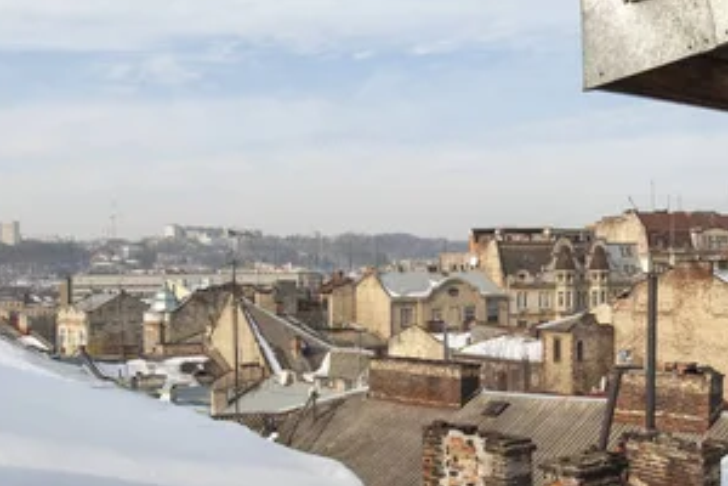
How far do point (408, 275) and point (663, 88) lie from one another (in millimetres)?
52484

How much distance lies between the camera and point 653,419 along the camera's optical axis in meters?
14.5

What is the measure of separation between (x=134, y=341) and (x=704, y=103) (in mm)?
57027

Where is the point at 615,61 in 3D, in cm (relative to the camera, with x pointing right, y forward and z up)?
(72, 297, 52)

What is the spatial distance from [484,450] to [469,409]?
8.57 meters

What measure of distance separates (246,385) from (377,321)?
74.5 ft

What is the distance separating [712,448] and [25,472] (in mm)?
7824

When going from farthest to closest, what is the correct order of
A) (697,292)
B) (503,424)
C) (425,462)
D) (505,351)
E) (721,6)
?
(505,351) > (697,292) > (503,424) > (425,462) > (721,6)

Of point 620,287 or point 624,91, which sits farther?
point 620,287

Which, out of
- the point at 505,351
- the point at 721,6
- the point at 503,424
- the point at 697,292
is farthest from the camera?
the point at 505,351

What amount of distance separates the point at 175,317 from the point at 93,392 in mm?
45447

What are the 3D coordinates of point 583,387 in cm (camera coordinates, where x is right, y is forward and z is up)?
(691, 3220, -455)

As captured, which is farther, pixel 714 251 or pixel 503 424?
pixel 714 251

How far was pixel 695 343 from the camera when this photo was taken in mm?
28753

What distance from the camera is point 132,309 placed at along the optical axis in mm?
60226

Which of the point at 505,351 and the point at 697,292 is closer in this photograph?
the point at 697,292

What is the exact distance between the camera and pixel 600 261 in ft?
181

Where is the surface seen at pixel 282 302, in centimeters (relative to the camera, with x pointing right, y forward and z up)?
(-414, 5506, -312)

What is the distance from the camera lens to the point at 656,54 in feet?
9.23

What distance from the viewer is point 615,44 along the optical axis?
9.70 feet

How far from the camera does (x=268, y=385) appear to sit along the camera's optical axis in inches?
1194

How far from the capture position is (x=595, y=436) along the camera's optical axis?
14817mm

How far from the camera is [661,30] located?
2811 millimetres
